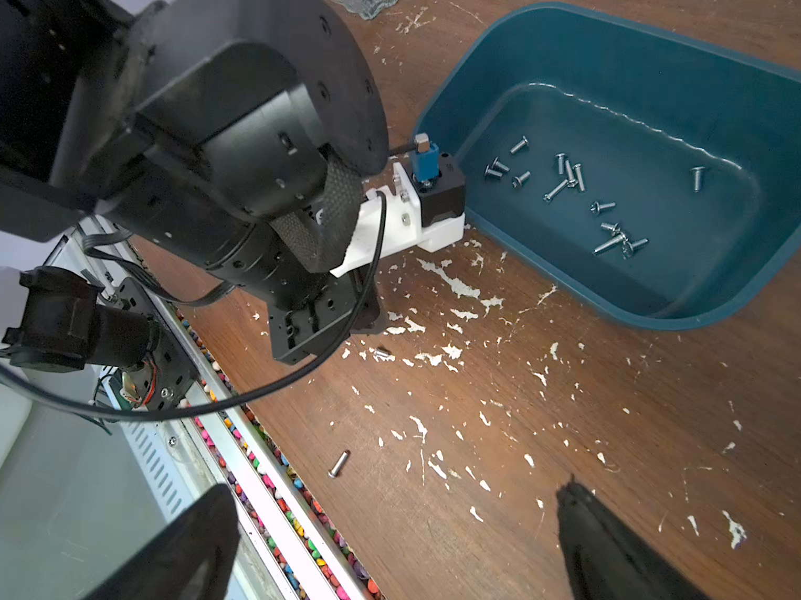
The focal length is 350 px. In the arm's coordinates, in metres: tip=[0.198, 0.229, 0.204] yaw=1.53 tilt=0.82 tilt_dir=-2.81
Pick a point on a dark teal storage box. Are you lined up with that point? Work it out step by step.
Dark teal storage box: at (616, 93)
Going straight down, the gripper lands at: (488, 451)
Offset right in the picture: about 0.121 m
Offset up in the picture: about 0.257 m
Picture right, in the arm's axes = (cos(yaw), sin(yaw)) = (cos(1.53), sin(1.53)) = (0.041, 0.999)
Picture up, in the arm's axes = (-sin(yaw), cos(yaw)) = (-0.999, 0.041)
Move = offset right * picture right + offset up * picture up = 0.121 * (0.041, 0.999) + 0.257 * (-0.999, 0.041) = (-0.252, 0.131) m
New position = tip + move = (0.198, 0.229) + (-0.252, 0.131) = (-0.054, 0.360) m
Length of the move = sqrt((-0.252)^2 + 0.131^2) = 0.284 m
Lined up (within 0.02 m)? 0.284 >= 0.02, so no
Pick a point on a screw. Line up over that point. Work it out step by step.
Screw: at (619, 239)
Going straight down, the gripper lands at: (488, 451)
Offset right in the picture: about 0.108 m
Offset up in the picture: about 0.147 m
Picture right, in the arm's axes = (cos(yaw), sin(yaw)) = (cos(1.53), sin(1.53)) = (0.041, 0.999)
Picture up, in the arm's axes = (-sin(yaw), cos(yaw)) = (-0.999, 0.041)
Move = offset right * picture right + offset up * picture up = 0.108 * (0.041, 0.999) + 0.147 * (-0.999, 0.041) = (-0.142, 0.114) m
New position = tip + move = (0.198, 0.229) + (-0.142, 0.114) = (0.056, 0.343) m
Length of the move = sqrt((-0.142)^2 + 0.114^2) = 0.182 m
Already lined up (within 0.02 m)? 0.182 >= 0.02, so no
